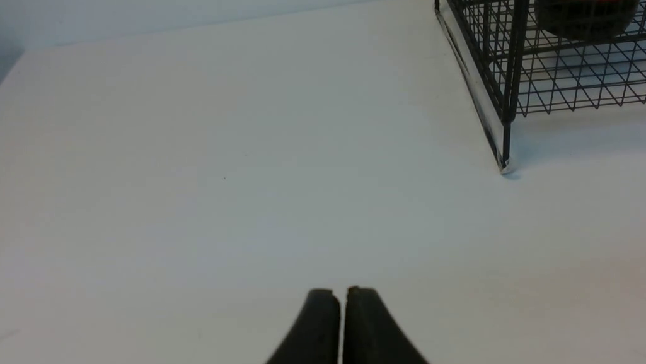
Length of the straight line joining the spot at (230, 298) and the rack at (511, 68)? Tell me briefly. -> Approximately 0.224 meters.
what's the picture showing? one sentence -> A mostly empty pale surface seen from above, with part of a black wire mesh rack holding something dark and rounded at the top right, and two dark gripper fingers at the bottom edge.
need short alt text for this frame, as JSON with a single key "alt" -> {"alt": "Pale tabletop with a black wire mesh rack at the top right and dark gripper tips at the bottom"}
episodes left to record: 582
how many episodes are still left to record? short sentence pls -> There are 582 episodes left to record.
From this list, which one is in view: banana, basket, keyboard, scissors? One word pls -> basket
